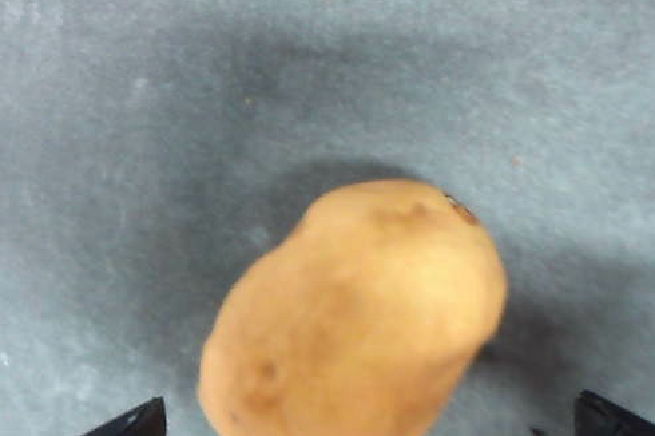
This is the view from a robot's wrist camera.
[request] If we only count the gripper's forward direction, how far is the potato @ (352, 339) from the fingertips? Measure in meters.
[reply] Around 0.011 meters forward.
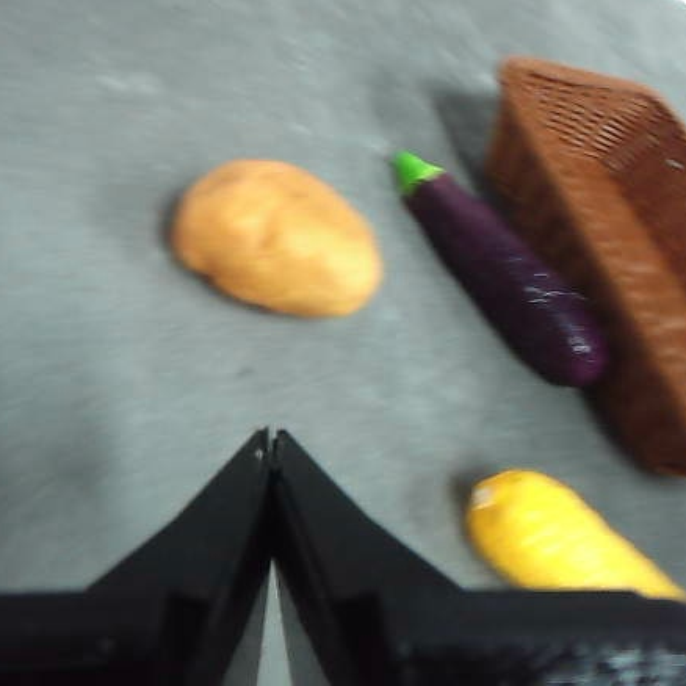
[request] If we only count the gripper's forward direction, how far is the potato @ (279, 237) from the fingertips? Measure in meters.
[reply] Around 0.164 meters forward.
